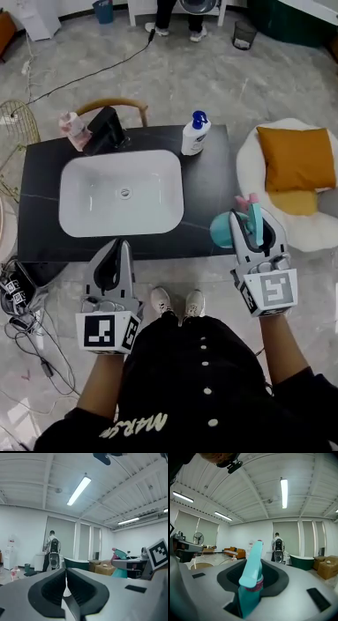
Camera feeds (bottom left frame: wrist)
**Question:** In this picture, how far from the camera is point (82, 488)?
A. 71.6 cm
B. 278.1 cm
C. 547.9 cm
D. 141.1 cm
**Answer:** D.

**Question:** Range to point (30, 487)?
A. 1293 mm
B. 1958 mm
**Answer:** A.

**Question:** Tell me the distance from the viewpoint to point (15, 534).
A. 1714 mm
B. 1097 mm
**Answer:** A.

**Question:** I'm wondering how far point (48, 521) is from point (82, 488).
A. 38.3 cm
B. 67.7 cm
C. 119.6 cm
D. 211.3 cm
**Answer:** D.

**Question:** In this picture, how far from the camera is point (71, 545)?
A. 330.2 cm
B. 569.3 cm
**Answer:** A.

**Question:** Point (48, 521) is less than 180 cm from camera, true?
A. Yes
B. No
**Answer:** B.

